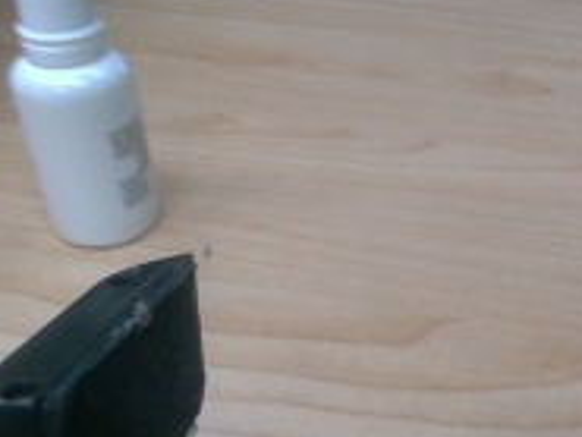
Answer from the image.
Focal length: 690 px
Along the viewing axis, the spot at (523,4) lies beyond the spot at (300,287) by 0.199 metres.
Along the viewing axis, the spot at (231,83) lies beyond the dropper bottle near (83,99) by 0.118 metres.
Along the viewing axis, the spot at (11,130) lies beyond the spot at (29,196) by 0.037 metres.
